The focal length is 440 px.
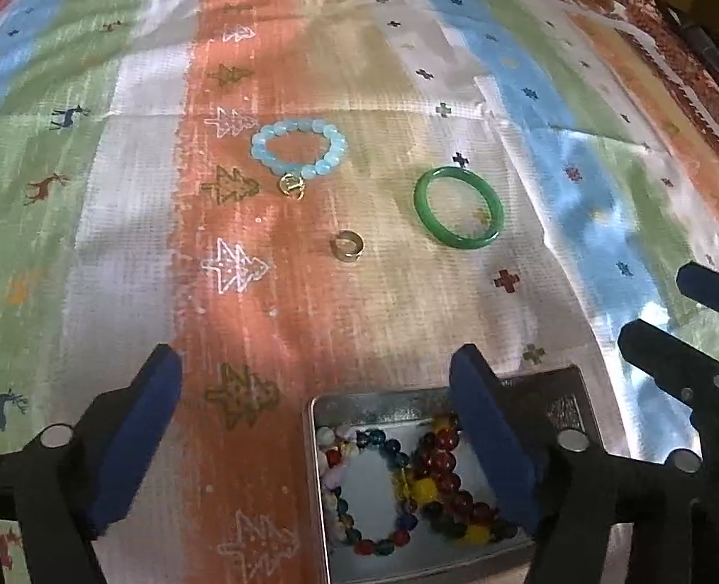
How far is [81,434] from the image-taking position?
0.074 metres

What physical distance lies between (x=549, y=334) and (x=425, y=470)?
0.443ft

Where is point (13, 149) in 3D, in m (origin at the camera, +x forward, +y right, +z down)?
(0.256, -0.279, -0.109)

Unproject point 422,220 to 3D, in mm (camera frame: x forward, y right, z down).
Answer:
(318, 47, -52)

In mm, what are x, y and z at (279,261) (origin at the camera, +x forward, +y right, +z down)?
(275, -51, -19)

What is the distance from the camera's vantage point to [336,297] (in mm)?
273

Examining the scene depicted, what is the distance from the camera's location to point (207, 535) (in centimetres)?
18.5

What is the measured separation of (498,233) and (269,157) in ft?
0.617

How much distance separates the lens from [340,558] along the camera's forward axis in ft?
0.643

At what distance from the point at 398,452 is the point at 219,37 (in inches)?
16.02

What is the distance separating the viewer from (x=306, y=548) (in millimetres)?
197

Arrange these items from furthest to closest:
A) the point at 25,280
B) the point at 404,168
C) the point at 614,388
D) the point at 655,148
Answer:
the point at 655,148 > the point at 404,168 > the point at 614,388 > the point at 25,280

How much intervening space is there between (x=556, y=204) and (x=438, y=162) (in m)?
0.120

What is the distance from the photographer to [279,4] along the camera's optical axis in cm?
42.6

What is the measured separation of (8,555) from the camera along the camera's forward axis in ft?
0.467

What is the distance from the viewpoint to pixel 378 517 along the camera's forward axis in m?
0.213

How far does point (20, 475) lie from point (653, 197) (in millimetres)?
573

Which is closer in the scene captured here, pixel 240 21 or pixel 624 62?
pixel 240 21

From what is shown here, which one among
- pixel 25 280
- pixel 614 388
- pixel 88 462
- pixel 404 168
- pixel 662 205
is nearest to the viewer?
pixel 88 462

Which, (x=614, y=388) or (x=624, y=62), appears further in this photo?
(x=624, y=62)

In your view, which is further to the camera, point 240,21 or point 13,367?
point 240,21

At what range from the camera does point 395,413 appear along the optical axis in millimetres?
217

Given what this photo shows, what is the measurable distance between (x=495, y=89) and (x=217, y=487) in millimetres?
442
